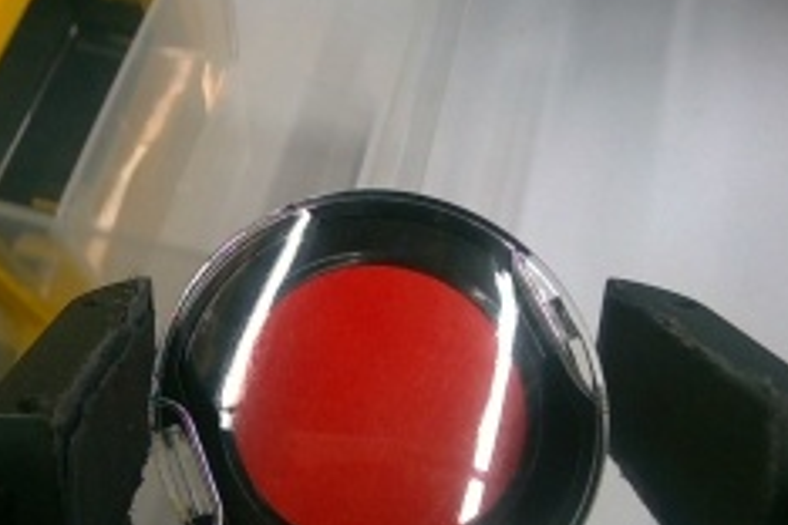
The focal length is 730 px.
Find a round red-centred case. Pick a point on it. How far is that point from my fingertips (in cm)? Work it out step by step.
Where the fingertips would meet: at (375, 331), depth ≈ 11.4 cm
Round red-centred case: at (378, 412), depth ≈ 8.8 cm
Forward = object depth - fingertip depth = 8.8 - 11.4 = -2.6 cm
Right of the fingertips ≈ -0.2 cm
Down from the fingertips ≈ 0.8 cm
Straight-line distance = sqrt(forward^2 + right^2 + down^2) = sqrt((-2.6)^2 + (-0.2)^2 + 0.8^2) = 2.7 cm
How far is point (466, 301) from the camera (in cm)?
9.2
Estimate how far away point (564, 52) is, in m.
0.31
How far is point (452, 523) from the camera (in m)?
0.09
